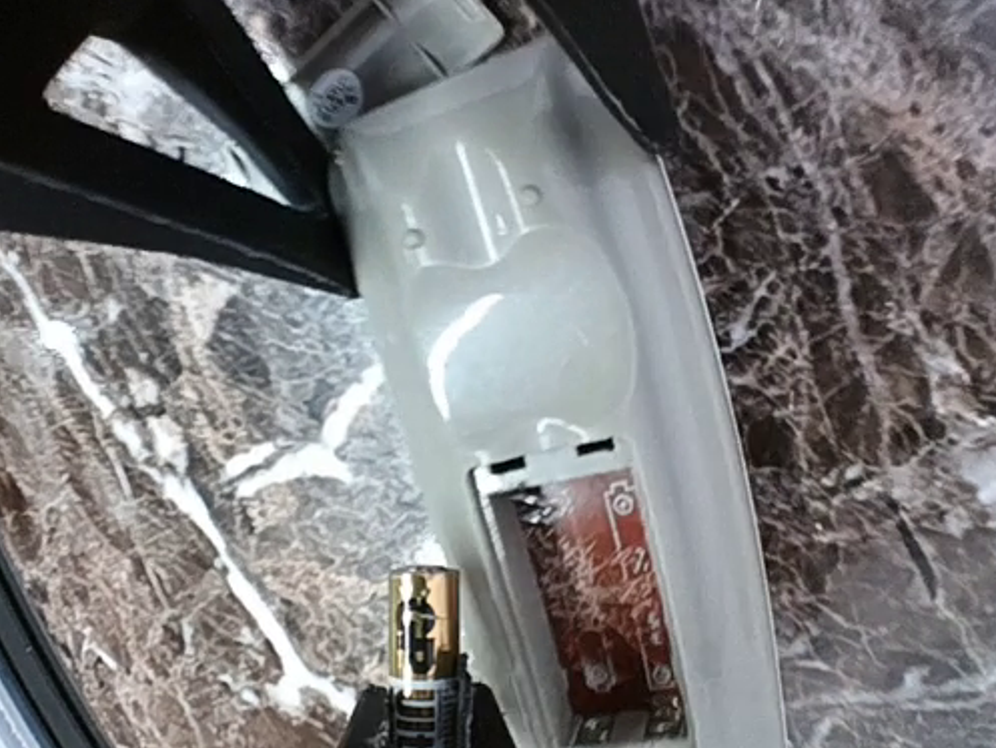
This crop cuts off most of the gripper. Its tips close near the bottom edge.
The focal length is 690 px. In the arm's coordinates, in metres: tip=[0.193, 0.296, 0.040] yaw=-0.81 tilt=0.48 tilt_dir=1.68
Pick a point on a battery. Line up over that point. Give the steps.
Battery: at (425, 674)
Spot straight below the gripper: (424, 712)
Gap right in the picture ≈ 0.003 m
Gap up in the picture ≈ 0.011 m
Picture right, in the arm's axes = (cos(yaw), sin(yaw)) = (cos(-0.81), sin(-0.81)) = (0.689, -0.724)
Picture up, in the arm's axes = (-sin(yaw), cos(yaw)) = (0.724, 0.689)
Move = gap right × picture right + gap up × picture up = 0.003 × (0.689, -0.724) + 0.011 × (0.724, 0.689) = (0.010, 0.005) m
Target = tip + move = (0.193, 0.296) + (0.010, 0.005) = (0.203, 0.301) m
Distance to move = √(0.010² + 0.005²) = 0.011 m
Lined up before moving (within 0.02 m)? 0.011 < 0.02, so yes
